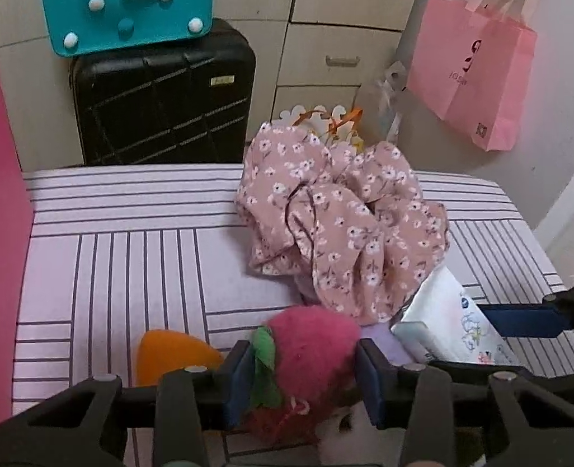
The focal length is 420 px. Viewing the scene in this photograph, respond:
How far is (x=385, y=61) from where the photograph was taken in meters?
1.11

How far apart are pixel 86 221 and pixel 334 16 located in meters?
0.93

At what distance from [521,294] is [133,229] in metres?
0.27

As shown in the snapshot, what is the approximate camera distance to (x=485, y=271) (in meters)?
0.27

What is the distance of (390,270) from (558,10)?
746mm

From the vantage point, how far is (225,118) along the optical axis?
2.680 feet

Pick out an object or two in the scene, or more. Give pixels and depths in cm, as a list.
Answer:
- pink strawberry plush (305,355): 14.8 cm

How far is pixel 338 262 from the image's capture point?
0.18 metres

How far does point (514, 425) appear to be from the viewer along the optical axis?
0.07m

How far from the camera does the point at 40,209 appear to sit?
236mm

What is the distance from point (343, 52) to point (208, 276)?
98.5cm

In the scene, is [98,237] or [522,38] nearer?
[98,237]

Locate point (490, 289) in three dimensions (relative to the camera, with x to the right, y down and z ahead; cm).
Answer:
(14.0, 3.7, 26.1)

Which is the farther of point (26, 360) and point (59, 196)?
point (59, 196)

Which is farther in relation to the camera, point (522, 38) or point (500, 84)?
point (500, 84)

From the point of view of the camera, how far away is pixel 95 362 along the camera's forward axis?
7.11 inches

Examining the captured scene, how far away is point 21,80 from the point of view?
30.14 inches

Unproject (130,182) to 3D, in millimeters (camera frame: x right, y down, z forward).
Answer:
(-105, -35, 266)
